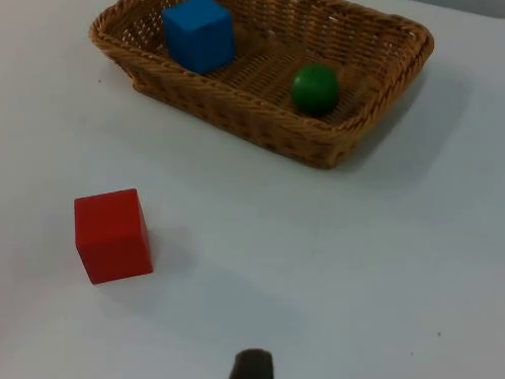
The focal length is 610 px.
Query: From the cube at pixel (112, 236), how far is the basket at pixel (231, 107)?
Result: 16.4 centimetres.
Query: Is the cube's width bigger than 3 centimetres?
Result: Yep.
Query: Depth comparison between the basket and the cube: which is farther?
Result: The basket.
